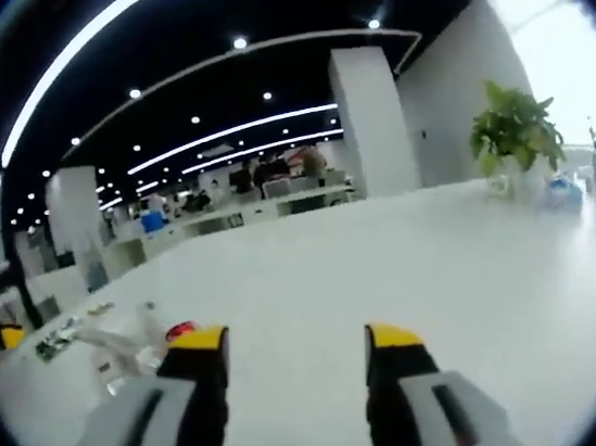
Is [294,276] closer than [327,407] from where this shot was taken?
No

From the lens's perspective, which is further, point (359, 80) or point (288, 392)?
point (359, 80)

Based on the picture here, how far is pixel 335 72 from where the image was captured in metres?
2.25

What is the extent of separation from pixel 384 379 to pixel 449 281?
0.761 ft

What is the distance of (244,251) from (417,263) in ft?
1.60

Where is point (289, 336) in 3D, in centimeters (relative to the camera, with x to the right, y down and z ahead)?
(-0.9, 11.7, 21.3)

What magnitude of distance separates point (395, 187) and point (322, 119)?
274.1cm

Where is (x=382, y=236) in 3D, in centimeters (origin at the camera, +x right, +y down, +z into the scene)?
(19.6, 2.9, 50.3)

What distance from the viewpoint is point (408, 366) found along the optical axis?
0.06 meters

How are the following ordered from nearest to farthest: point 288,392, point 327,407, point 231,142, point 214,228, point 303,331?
point 327,407
point 288,392
point 303,331
point 214,228
point 231,142

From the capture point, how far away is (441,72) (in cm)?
187.2

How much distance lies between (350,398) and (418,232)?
42.2cm

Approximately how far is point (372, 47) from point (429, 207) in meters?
2.58

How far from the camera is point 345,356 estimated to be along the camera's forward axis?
166 mm

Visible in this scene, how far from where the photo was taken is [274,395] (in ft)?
0.45

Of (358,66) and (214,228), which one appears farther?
(214,228)

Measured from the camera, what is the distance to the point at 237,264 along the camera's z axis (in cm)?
53.7

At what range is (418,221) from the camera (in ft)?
1.78

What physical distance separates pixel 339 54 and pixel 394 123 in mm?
1056

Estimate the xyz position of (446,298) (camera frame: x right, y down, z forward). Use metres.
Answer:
(0.162, 0.082, 0.200)

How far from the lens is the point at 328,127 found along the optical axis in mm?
4353

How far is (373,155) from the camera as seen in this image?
2.26m

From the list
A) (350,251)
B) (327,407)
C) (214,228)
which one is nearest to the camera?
(327,407)
